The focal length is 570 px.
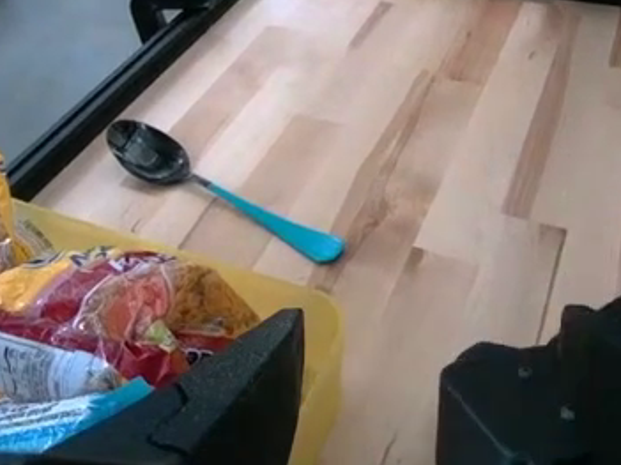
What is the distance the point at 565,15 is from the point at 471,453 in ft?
1.576

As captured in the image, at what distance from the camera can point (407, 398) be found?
29.2 cm

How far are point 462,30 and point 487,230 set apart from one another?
23.6 cm

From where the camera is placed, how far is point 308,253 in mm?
360

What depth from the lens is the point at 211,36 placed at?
1.809 ft

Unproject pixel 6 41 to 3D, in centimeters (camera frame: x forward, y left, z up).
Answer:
(251.9, 124.4, 79.0)

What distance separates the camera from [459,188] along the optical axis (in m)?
0.381

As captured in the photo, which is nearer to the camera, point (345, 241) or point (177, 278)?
point (177, 278)

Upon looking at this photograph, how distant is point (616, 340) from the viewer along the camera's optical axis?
8.3 cm

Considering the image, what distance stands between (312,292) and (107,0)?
2.745 m

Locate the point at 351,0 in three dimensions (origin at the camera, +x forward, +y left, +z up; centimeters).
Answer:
(56.0, -4.1, 22.8)

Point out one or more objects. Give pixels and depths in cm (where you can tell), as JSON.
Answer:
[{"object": "teal-handled spoon", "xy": [227, 197], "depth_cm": 40.3}, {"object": "red snack packet", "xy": [76, 322], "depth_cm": 22.4}, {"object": "yellow bin", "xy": [315, 347]}]

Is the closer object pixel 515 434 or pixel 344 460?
pixel 515 434

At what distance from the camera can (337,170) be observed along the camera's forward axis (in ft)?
1.343

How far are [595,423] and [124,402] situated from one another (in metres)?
0.144

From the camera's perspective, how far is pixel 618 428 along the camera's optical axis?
0.081 metres

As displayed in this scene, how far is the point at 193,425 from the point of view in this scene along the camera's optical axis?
0.215 feet

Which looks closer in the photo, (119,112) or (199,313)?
(199,313)
